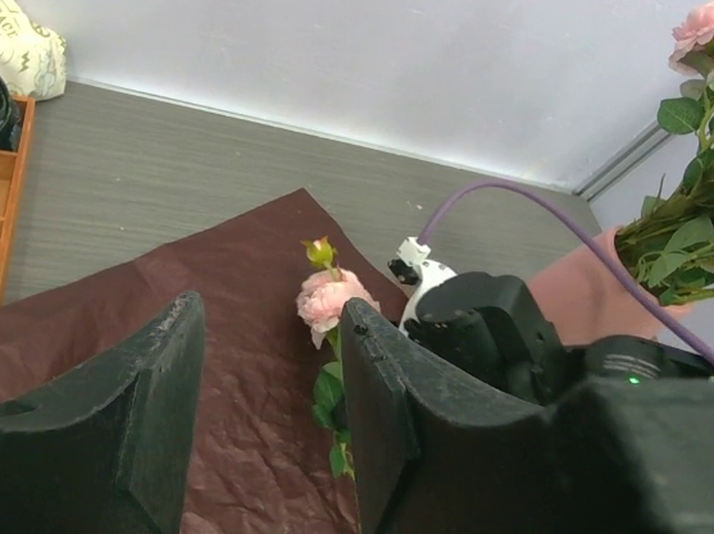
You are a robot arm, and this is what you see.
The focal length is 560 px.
Centering the tool tip on the salmon-pink vase calls for a sideways translation of twenty-six centimetres right.
By my estimate, the salmon-pink vase is forty-six centimetres from the camera.
